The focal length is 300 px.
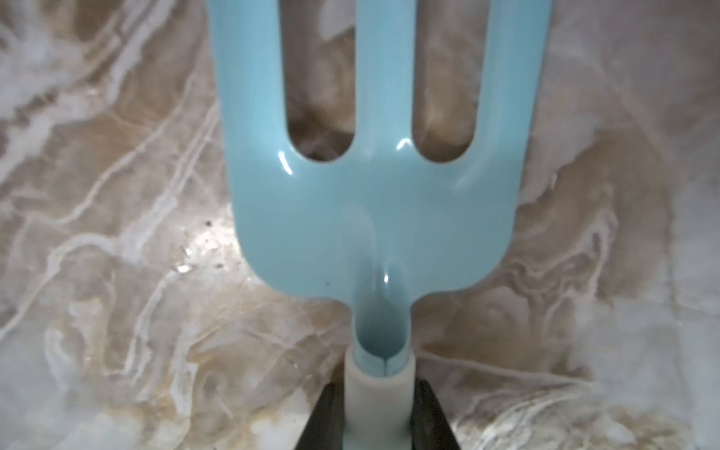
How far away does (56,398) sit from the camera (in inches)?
4.17

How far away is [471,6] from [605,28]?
0.093ft

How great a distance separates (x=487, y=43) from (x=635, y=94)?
0.036m

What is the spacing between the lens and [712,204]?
0.228 ft

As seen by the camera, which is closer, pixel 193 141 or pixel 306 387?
pixel 193 141

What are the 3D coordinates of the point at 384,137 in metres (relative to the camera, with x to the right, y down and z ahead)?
(0.006, -0.019, 0.069)

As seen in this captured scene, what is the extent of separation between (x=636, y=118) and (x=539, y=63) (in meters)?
0.027

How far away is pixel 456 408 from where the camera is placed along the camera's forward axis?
9.7cm

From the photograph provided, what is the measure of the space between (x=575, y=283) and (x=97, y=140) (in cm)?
12.6

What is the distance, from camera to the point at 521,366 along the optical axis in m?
0.090

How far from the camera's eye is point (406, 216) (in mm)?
75

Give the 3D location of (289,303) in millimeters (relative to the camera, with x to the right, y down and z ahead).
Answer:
(-20, 21, 87)

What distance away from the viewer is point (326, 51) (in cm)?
6.6

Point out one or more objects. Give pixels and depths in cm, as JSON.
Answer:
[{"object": "rake", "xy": [374, 193], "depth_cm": 7.4}]

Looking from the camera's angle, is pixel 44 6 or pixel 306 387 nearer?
pixel 44 6

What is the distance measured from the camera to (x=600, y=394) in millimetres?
91

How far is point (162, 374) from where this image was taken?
0.100 meters
